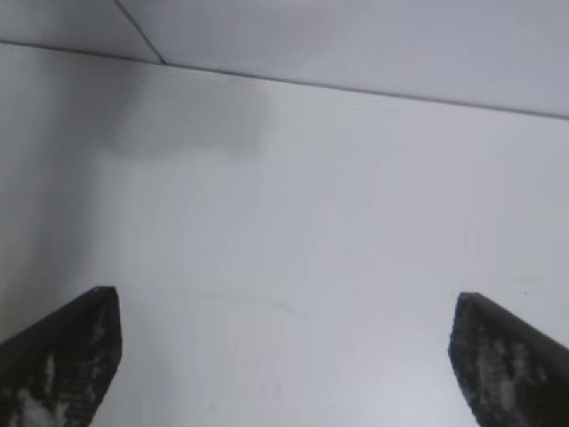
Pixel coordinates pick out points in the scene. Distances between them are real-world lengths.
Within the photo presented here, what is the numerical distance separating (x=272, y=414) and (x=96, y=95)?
0.282 meters

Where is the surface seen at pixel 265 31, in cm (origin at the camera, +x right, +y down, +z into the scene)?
(-1.5, -11.7, 31.2)

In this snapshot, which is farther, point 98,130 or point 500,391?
point 98,130

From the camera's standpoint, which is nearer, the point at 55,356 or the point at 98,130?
the point at 55,356

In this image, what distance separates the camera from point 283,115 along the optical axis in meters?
0.358

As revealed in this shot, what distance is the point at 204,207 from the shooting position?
346 millimetres

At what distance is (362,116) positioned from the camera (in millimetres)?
357

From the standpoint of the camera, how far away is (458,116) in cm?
36.3

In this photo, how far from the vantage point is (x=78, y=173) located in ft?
1.181

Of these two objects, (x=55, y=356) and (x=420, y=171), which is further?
(x=420, y=171)

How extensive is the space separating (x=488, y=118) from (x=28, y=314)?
14.95 inches

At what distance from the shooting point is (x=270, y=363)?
0.328 m

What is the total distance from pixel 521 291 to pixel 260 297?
19.2cm

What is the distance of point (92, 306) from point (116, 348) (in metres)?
0.021

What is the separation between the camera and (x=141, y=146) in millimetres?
356

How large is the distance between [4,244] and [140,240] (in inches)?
4.07

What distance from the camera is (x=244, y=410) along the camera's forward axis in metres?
0.324

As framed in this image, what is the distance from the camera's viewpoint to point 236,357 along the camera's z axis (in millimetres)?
329

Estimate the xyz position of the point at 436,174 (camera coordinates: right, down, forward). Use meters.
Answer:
(0.113, -0.022, 0.347)

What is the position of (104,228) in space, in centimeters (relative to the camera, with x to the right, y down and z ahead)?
(-13.8, 1.8, 34.5)

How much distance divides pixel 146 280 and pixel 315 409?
15.3cm
